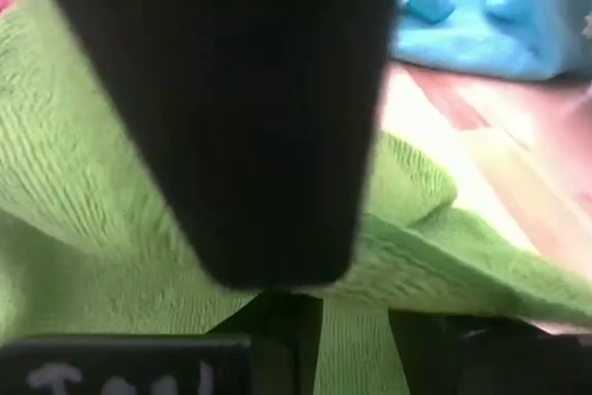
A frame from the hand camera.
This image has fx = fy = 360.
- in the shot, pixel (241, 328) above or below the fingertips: below
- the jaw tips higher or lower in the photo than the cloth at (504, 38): lower
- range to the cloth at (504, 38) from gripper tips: 10.8 in
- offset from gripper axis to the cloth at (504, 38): 5.5 in to the right; 3.0 in up
